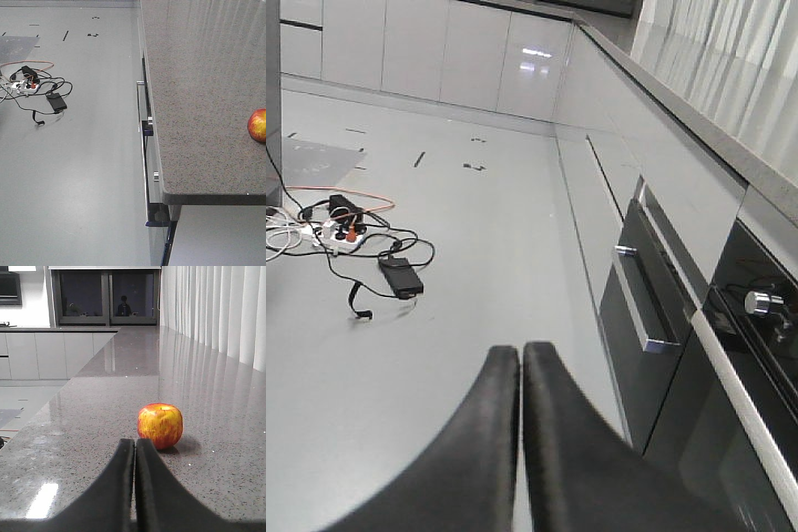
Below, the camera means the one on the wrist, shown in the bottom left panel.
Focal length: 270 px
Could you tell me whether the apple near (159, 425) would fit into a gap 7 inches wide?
yes
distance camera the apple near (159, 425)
Depth: 15.6 inches.
